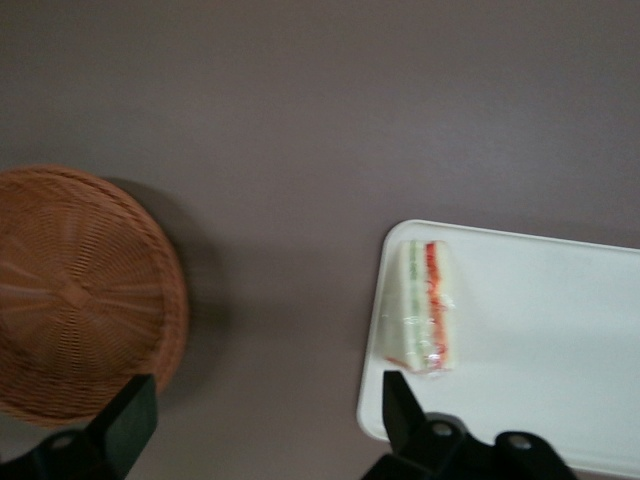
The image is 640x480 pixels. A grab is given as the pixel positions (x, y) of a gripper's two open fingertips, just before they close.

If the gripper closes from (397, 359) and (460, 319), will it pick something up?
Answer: Yes

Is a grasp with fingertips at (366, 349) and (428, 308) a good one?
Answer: No

